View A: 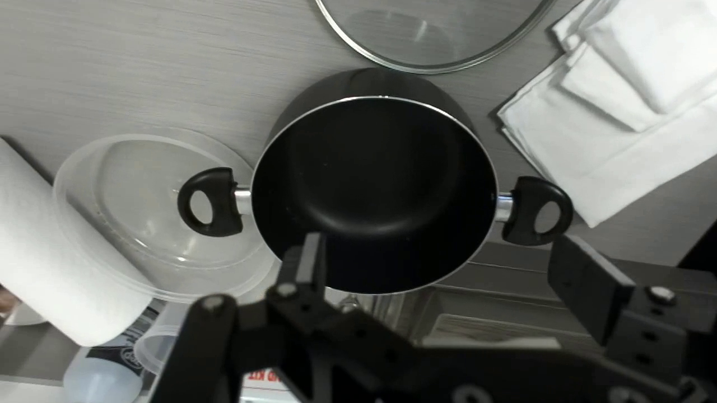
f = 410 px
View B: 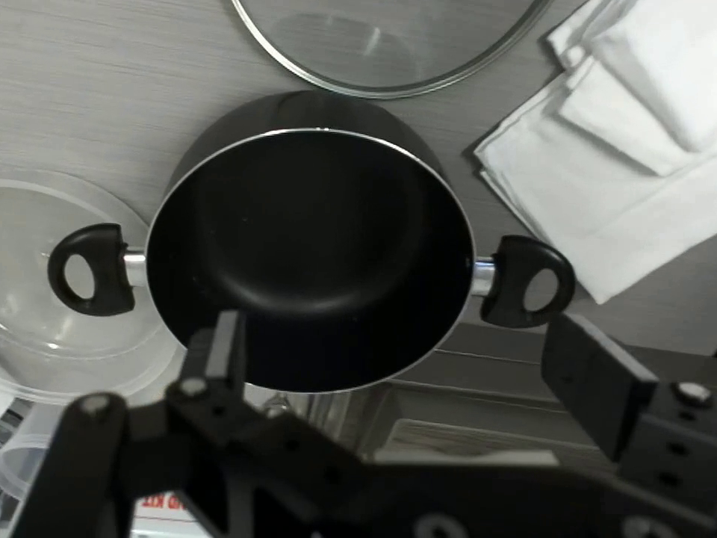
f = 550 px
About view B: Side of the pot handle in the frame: right.
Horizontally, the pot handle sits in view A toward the right.
